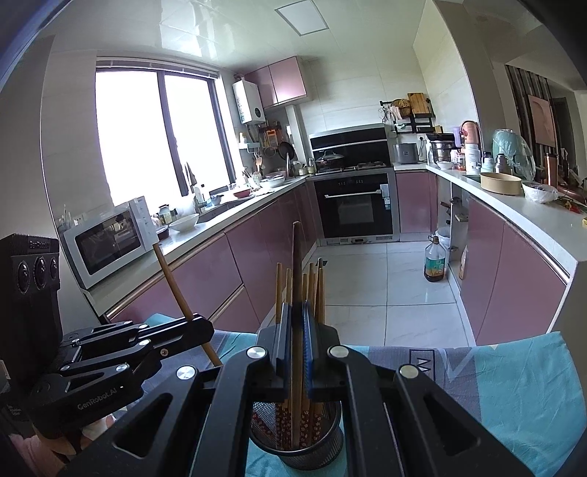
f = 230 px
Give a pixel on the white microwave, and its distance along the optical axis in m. (106, 241), 0.68 m
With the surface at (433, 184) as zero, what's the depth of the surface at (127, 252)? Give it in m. -0.95
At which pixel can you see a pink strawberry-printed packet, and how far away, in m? Not in the image.
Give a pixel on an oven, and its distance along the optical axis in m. (354, 205), 2.21 m
